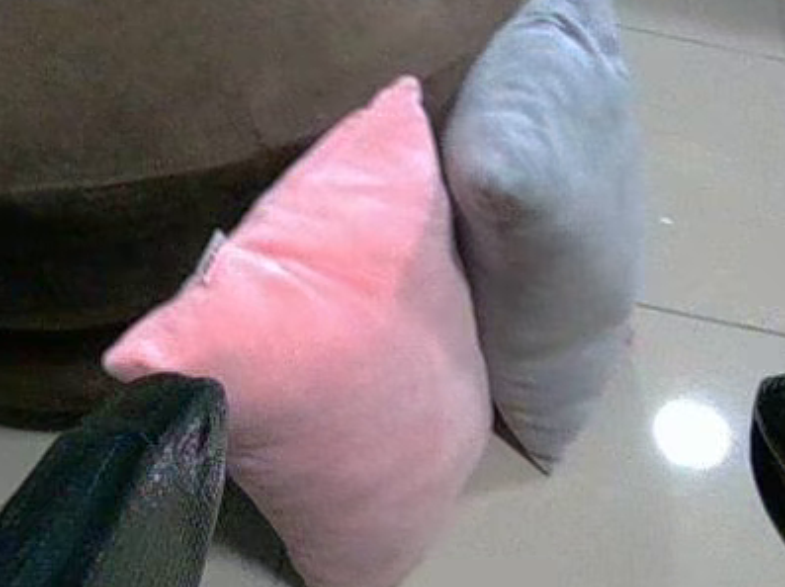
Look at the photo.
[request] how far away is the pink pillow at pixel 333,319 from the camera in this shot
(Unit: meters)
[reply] The pink pillow at pixel 333,319 has a depth from the camera of 0.487 meters.
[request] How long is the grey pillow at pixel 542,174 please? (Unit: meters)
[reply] Judging from the image, the grey pillow at pixel 542,174 is about 0.382 meters long.
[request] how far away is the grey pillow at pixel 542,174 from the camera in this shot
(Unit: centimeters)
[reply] The depth of the grey pillow at pixel 542,174 is 51.8 centimeters.
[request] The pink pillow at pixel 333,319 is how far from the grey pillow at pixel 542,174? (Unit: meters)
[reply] A string stretched from the grey pillow at pixel 542,174 to the pink pillow at pixel 333,319 would measure 0.164 meters.
